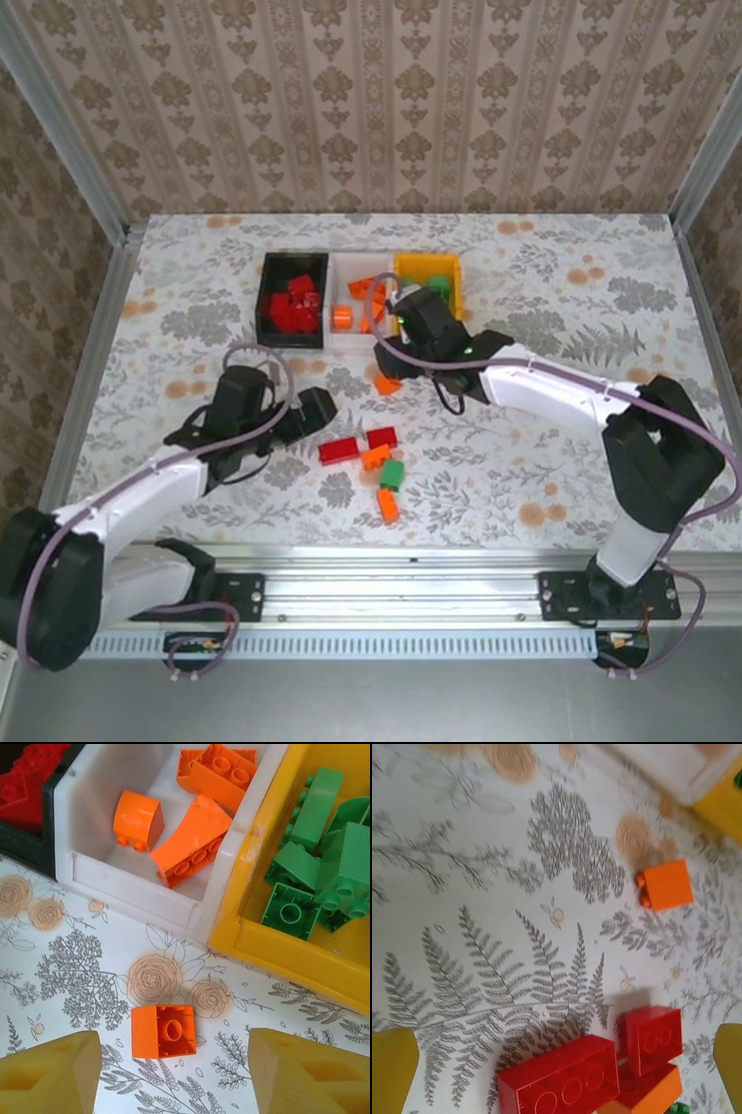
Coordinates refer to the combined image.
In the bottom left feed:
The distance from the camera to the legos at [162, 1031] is 18.5 cm.
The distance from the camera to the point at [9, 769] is 26.6 cm.
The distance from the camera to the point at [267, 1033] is 8.7 cm.
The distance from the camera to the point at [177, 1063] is 20.2 cm.
